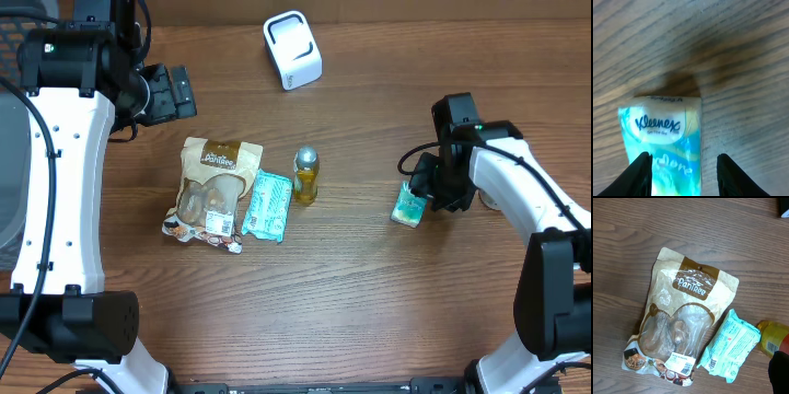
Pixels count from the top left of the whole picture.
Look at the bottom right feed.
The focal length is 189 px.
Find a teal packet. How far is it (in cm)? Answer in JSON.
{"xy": [730, 346], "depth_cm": 34.0}
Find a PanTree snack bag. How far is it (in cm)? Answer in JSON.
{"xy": [681, 315], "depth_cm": 33.4}
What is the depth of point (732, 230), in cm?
34.6
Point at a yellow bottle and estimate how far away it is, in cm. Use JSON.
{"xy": [786, 342], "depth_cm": 29.0}
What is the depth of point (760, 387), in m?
0.384
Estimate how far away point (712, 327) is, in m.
0.361
